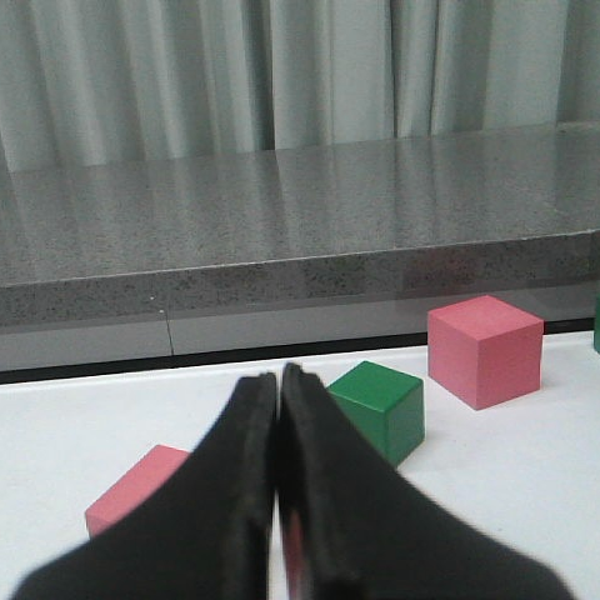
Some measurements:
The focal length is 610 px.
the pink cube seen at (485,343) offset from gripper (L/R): 15.4 centimeters to the right
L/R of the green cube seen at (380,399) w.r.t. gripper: right
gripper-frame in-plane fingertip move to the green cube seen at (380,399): 7.0 centimeters to the right, 14.2 centimeters down
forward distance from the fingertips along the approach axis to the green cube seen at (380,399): 24.5 centimeters
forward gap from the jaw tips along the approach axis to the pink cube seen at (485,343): 29.9 centimeters
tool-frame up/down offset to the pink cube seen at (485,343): 12.9 centimeters down
